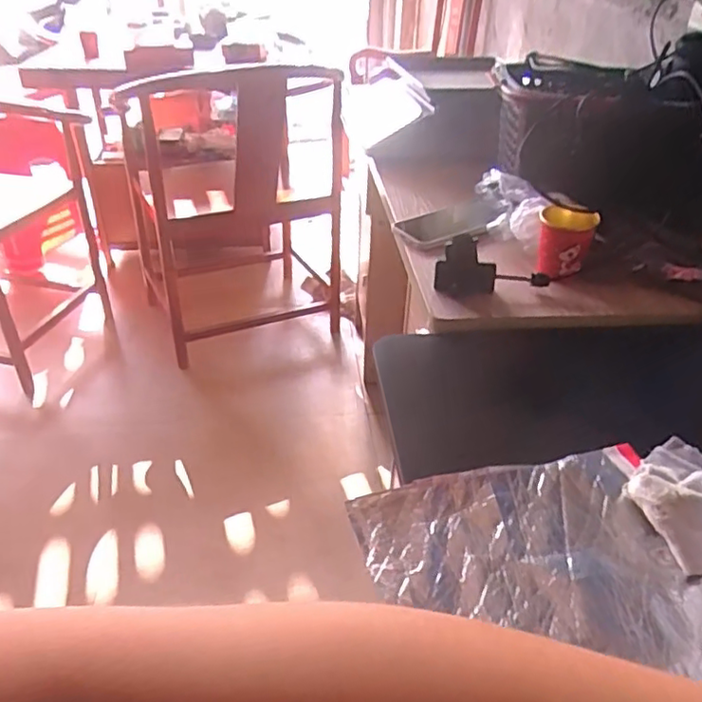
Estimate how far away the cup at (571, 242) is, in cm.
72.1
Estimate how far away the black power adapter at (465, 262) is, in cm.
70.0
